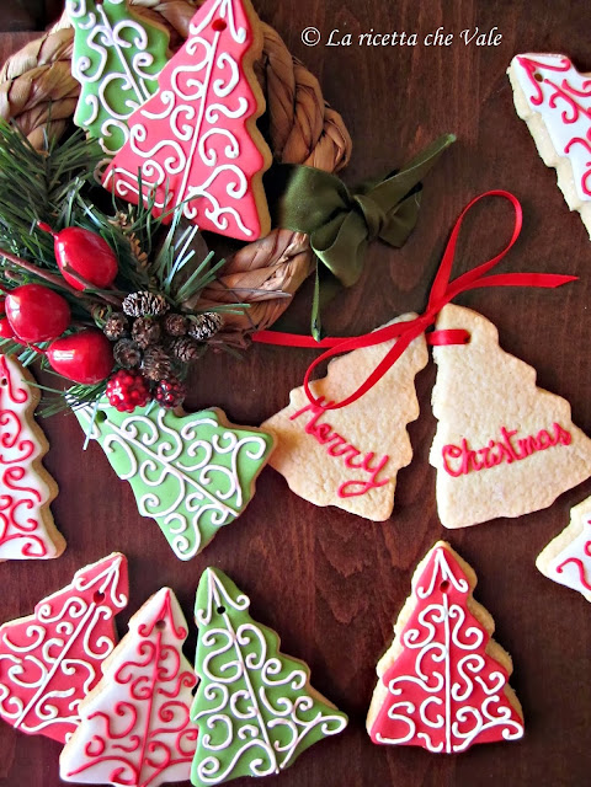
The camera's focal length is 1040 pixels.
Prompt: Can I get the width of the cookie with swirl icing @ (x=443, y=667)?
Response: 5.4cm

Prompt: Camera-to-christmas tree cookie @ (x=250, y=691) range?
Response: 42.9cm

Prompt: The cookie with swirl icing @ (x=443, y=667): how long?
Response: 8.7cm

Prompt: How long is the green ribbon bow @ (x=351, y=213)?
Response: 7.5cm

